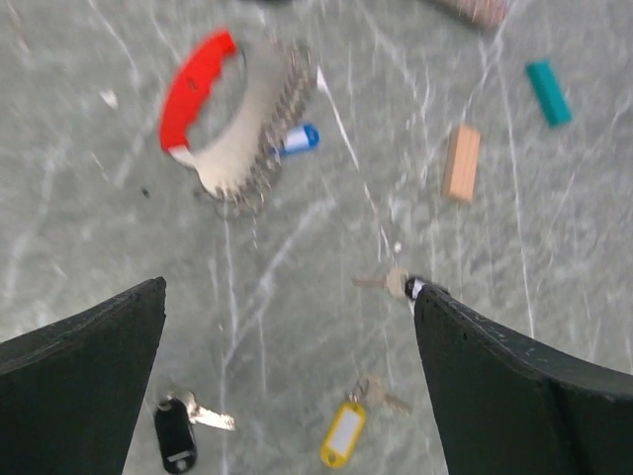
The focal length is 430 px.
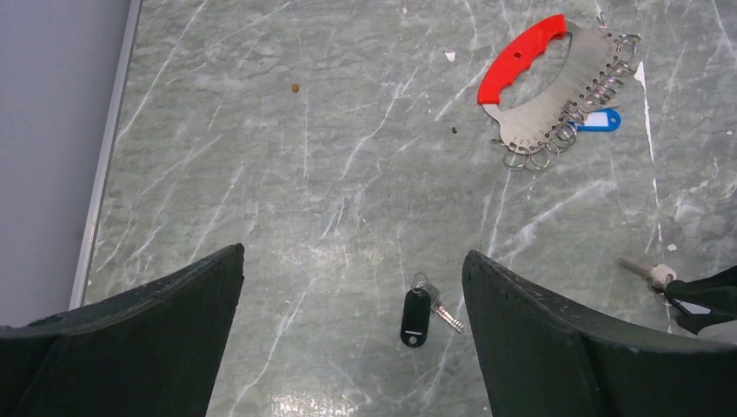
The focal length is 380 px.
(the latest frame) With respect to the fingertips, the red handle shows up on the right side of the frame.
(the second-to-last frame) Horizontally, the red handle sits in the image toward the left.
